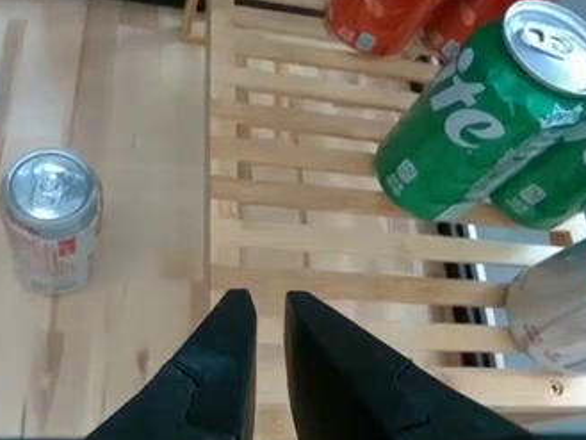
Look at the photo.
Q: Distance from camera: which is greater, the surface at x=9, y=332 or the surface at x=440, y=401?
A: The surface at x=9, y=332.
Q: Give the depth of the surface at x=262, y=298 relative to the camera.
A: 0.306 m.
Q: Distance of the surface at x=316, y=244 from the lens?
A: 0.330 m.
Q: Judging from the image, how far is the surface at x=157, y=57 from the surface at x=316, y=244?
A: 0.323 m.
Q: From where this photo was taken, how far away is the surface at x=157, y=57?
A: 0.560 m.
